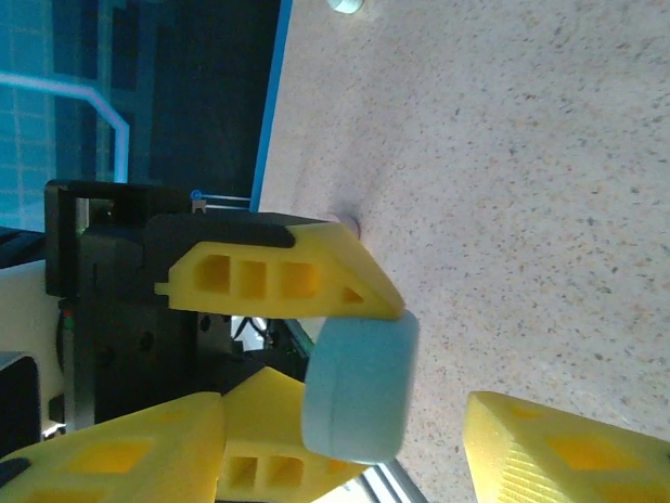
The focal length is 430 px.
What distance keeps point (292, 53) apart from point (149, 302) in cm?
57.1

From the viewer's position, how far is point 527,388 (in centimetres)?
26.6

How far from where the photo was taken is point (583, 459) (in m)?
0.070

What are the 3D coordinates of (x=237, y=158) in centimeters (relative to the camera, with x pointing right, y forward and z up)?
(-16.9, 74.3, 16.2)

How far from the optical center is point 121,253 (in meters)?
0.113

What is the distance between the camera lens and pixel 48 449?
66mm

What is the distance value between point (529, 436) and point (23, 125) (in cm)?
73.0

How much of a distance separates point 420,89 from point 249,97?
16.74 inches

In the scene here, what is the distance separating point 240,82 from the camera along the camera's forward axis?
0.694m

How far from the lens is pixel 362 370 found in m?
0.101

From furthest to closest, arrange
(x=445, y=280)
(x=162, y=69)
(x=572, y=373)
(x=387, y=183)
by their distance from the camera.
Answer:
(x=162, y=69)
(x=387, y=183)
(x=445, y=280)
(x=572, y=373)

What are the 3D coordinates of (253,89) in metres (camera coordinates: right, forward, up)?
(-0.136, 0.706, 0.269)

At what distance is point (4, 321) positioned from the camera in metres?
0.110

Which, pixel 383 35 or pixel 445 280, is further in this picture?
pixel 383 35

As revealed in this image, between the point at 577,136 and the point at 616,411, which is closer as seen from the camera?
the point at 616,411

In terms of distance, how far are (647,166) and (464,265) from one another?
13.2 cm

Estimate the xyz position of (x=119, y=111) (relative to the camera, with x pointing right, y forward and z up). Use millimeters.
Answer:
(-323, 635, 210)

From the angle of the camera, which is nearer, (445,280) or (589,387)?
(589,387)

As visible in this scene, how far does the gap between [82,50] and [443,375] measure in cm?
62.9

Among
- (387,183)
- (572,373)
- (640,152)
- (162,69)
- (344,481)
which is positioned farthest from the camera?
(162,69)

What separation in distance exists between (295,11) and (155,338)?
58.4cm

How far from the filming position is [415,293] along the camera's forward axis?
1.184 ft

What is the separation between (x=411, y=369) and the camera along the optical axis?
0.341 ft
